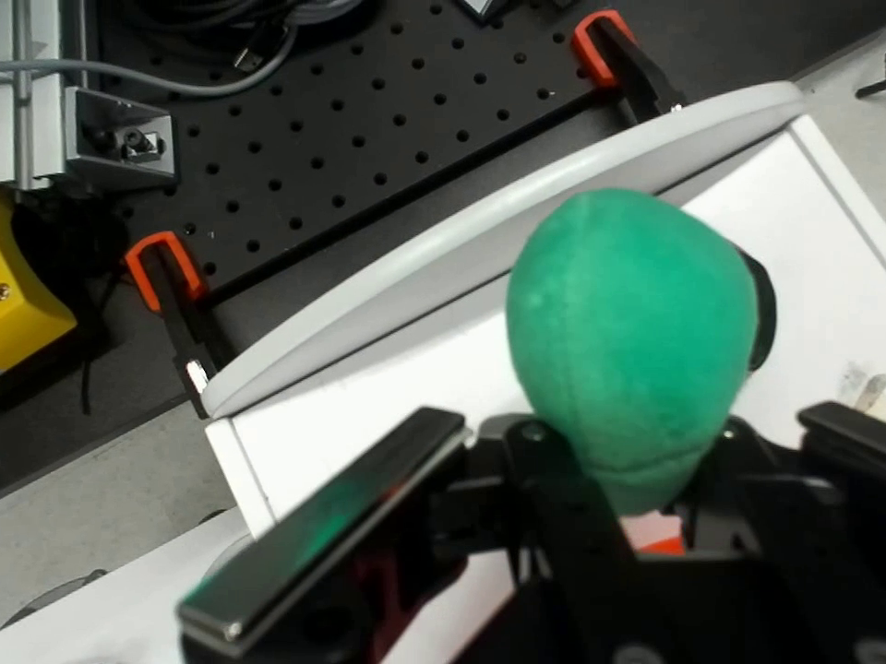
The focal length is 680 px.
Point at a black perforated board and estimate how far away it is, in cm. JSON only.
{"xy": [411, 98], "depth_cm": 37.5}
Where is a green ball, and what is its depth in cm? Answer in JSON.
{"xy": [632, 301], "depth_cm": 12.1}
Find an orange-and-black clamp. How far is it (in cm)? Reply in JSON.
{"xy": [620, 67], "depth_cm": 35.8}
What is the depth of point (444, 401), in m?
0.24
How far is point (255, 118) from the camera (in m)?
0.37
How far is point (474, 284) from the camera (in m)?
0.25
